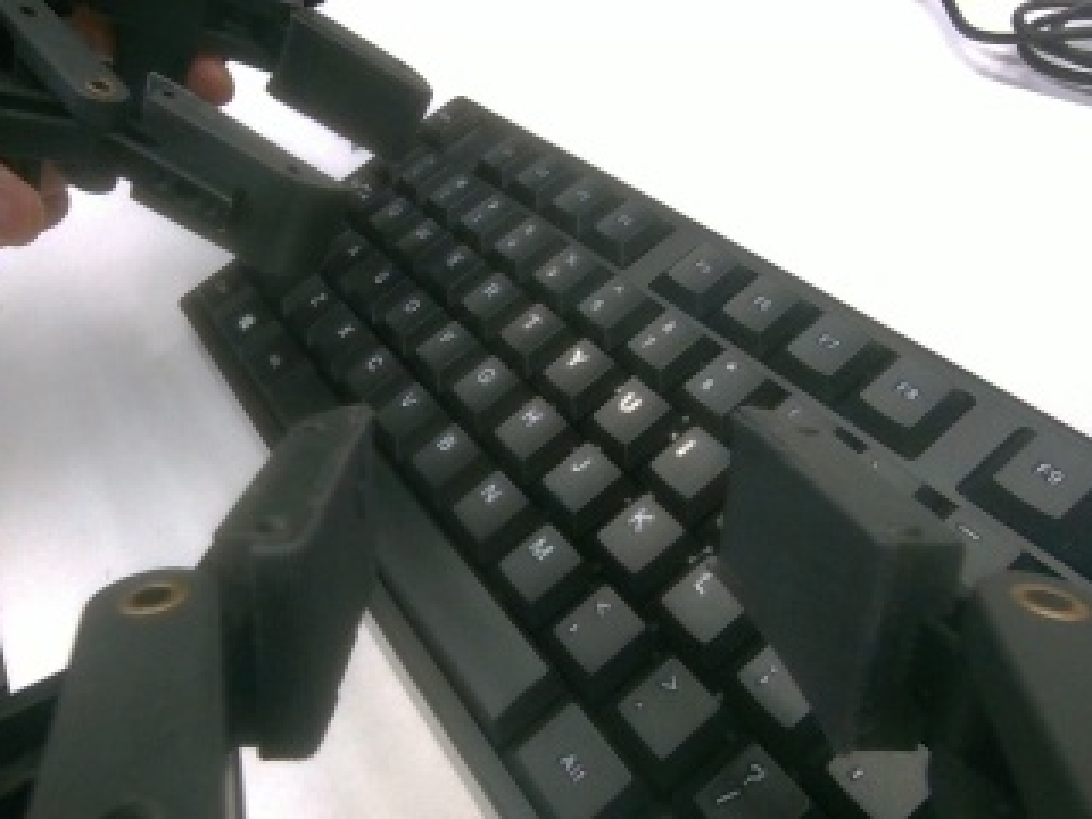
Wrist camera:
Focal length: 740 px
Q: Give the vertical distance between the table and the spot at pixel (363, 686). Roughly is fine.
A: approx. 0 mm
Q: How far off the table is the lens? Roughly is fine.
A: approx. 161 mm
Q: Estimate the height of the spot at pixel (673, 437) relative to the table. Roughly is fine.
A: approx. 19 mm
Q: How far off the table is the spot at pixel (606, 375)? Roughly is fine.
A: approx. 21 mm
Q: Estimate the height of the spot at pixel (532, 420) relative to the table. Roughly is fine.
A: approx. 21 mm
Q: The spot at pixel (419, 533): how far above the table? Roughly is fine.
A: approx. 18 mm
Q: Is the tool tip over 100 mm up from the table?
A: no
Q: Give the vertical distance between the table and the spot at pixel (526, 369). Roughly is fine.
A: approx. 19 mm
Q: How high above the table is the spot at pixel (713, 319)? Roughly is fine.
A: approx. 20 mm
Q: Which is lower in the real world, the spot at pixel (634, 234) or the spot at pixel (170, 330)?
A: the spot at pixel (170, 330)
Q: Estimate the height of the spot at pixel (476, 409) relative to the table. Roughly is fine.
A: approx. 21 mm
